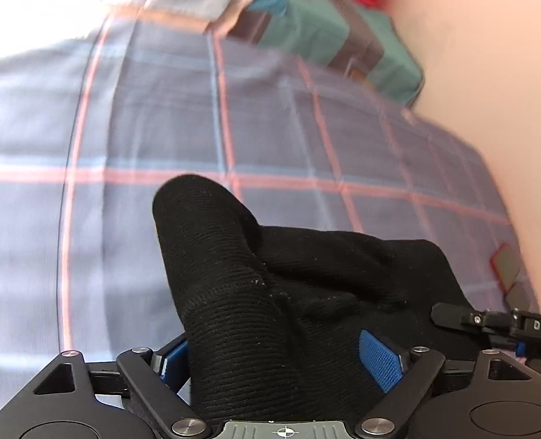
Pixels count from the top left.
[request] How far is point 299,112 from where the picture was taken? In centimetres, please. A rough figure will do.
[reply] 41 cm
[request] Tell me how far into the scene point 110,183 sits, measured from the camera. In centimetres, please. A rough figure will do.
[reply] 26 cm
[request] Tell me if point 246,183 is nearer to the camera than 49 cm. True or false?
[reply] True
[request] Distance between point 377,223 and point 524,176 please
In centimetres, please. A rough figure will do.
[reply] 73 cm
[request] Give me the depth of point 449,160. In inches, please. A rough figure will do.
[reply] 24 in
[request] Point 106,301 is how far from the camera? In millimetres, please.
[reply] 207 mm
